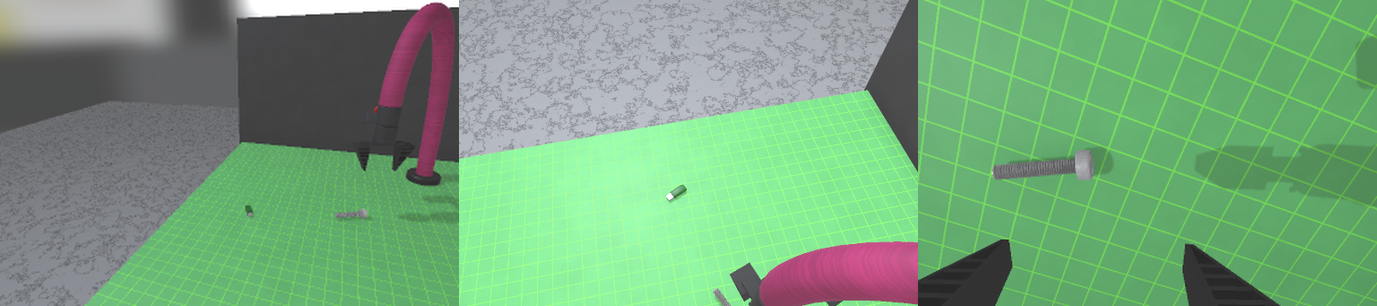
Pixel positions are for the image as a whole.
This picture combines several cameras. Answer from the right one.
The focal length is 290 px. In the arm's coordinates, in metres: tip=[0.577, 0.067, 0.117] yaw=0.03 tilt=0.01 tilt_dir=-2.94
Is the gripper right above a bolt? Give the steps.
Bolt: pixel (1048, 167)
Going straight down, the gripper lands at: (1115, 153)
Gap right in the picture ≈ -0.049 m
Gap up in the picture ≈ -0.008 m
Picture right, in the arm's axes = (cos(yaw), sin(yaw)) = (cos(0.03), sin(0.03)) = (1.000, 0.030)
Picture up, in the arm's axes = (-sin(yaw), cos(yaw)) = (-0.030, 1.000)
Move = gap right × picture right + gap up × picture up = -0.049 × (1.000, 0.030) + (-0.008) × (-0.030, 1.000) = (-0.049, -0.009) m
Goal = tip + move = (0.577, 0.067) + (-0.049, -0.009) = (0.528, 0.058) m
Length of the move = √((-0.049)² + (-0.009)²) = 0.050 m
Lined up (within 0.02 m)? 0.050 ≥ 0.02, so no
